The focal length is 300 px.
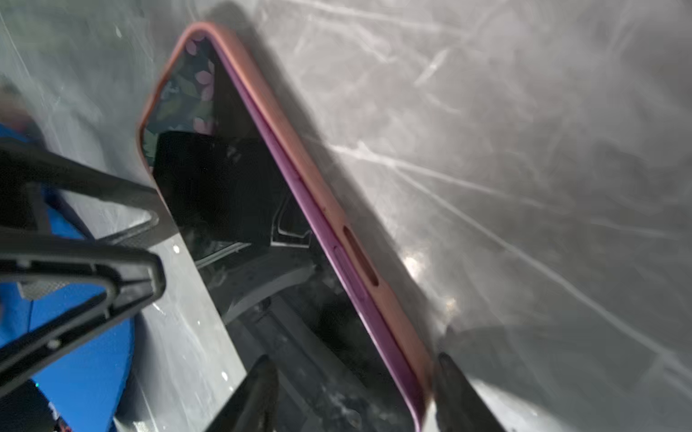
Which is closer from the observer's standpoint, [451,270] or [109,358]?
[451,270]

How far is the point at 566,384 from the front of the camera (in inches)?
3.39

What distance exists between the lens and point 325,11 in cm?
9.1

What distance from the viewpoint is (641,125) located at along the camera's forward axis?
64 millimetres

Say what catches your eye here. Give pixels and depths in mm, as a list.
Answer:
- phone [234, 197]: 112 mm

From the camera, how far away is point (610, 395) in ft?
0.27

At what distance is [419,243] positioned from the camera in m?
0.10

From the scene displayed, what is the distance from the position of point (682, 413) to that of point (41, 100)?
0.34 m

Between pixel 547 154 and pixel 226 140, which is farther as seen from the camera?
pixel 226 140

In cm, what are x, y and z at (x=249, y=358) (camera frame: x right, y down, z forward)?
(-4.0, 5.5, 13.0)

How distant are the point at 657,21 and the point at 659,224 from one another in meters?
0.04

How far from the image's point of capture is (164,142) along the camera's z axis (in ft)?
0.41

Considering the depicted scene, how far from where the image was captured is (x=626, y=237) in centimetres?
7.1

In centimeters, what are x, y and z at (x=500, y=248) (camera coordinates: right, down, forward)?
(4.3, 0.8, 8.5)

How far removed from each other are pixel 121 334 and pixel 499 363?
0.22 metres

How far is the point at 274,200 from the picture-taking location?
0.10 meters

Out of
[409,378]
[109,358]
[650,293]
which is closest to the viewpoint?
[650,293]
